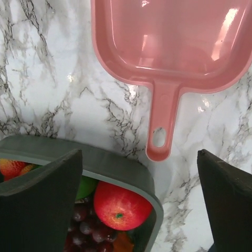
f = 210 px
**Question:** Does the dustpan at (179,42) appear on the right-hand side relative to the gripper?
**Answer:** yes

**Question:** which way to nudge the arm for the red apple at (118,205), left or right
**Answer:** left

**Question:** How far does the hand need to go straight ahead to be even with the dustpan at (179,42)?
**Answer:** About 10.8 centimetres, forward only.

